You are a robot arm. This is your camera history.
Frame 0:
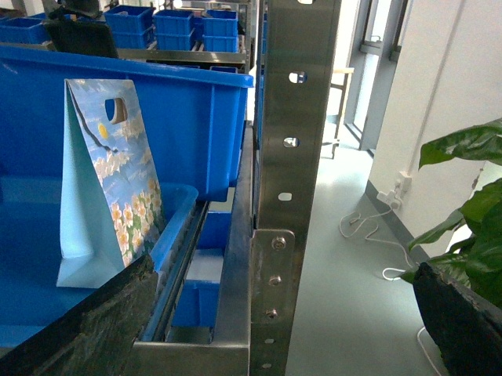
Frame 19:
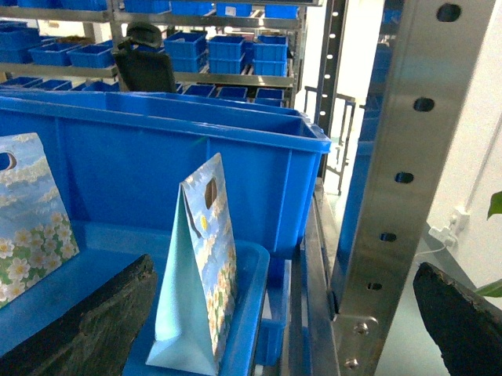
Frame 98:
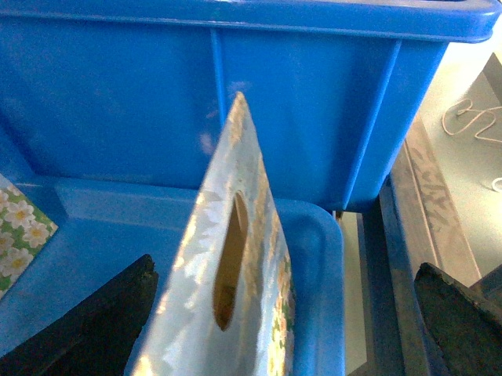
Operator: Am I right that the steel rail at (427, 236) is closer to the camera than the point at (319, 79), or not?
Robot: no
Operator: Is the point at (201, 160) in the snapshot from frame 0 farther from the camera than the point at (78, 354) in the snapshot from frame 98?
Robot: yes
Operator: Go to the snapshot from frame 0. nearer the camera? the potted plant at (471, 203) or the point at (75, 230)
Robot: the point at (75, 230)
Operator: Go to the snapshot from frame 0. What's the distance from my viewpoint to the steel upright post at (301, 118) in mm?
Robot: 235 mm
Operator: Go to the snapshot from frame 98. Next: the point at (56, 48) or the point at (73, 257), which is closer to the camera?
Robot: the point at (56, 48)
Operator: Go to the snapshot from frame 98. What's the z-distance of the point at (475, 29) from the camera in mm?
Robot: 149 mm
